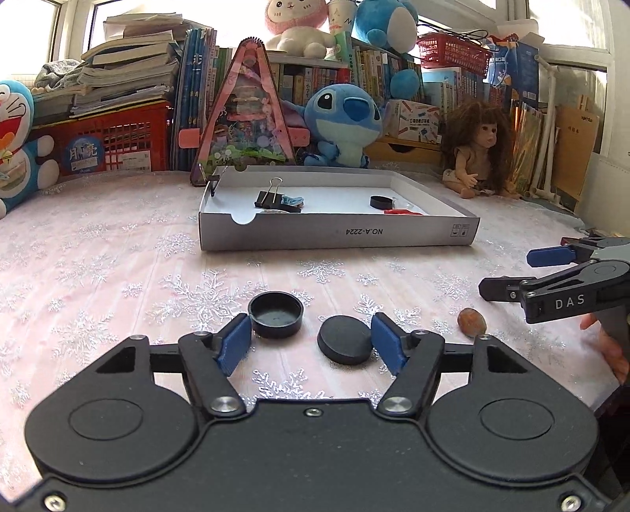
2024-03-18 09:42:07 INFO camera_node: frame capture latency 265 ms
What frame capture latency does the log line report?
265 ms
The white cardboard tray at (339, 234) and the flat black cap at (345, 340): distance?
4.9 in
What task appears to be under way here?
Picking up small round black pieces
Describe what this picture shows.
A black gripper with blue pads faces two round black pieces on a pink snowflake-patterned tablecloth, with a shallow box, plush toys, a doll and books behind them and another gripper at the right.
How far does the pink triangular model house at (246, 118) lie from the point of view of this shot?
17.4 in
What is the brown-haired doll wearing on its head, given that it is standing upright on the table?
The doll isn't standing upright; it is sitting or crouching on the table, and its head is bare.
